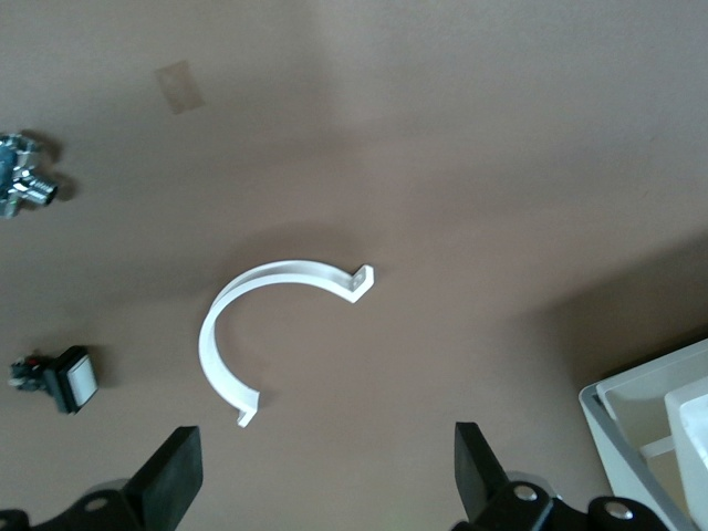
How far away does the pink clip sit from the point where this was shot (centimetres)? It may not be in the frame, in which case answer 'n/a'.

n/a

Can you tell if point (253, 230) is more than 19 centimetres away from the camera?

Yep.

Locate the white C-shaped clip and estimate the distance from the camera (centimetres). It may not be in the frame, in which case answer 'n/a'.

(227, 295), 34.7 centimetres

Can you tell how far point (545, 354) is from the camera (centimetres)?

42.5 centimetres.

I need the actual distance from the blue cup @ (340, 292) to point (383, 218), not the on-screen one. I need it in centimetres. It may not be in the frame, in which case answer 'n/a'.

n/a

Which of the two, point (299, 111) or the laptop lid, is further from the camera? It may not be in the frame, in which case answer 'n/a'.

n/a

